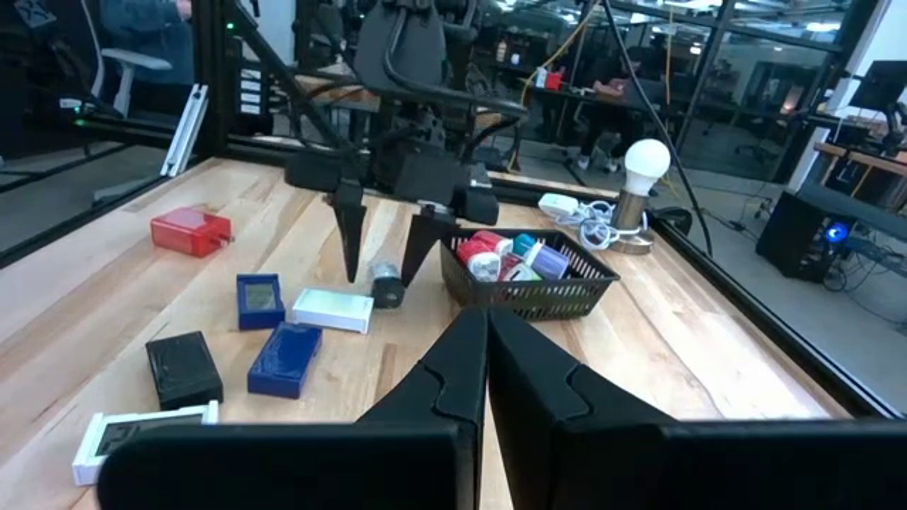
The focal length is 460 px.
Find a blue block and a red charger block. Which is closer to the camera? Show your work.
Blue block: at (278, 369), depth ≈ 30.6 cm
Red charger block: at (190, 231), depth ≈ 43.7 cm
Comparison: 30.6 < 43.7
Closer to the camera: blue block
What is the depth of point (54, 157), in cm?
285.9
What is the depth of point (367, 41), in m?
0.307
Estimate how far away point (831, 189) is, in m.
3.257
